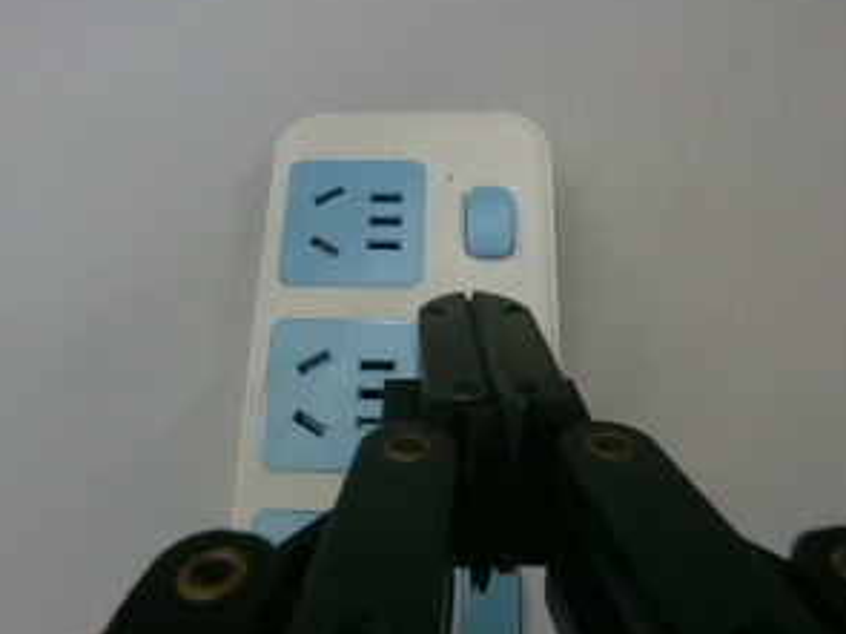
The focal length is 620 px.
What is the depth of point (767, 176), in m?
0.187
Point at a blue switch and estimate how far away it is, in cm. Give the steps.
Pixel: (488, 202)
Edge pixels: (490, 187), (490, 259)
Size in the image = 259 - 187 = 72 px
Actual size: about 1.9 cm
Depth = focal length * actual size / size in the image = 620 * 1.9 / 72 = 16.4 cm
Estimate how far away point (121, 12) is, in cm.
21.8
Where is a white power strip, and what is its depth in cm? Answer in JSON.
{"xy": [411, 196], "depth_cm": 15.7}
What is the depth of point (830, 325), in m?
0.171
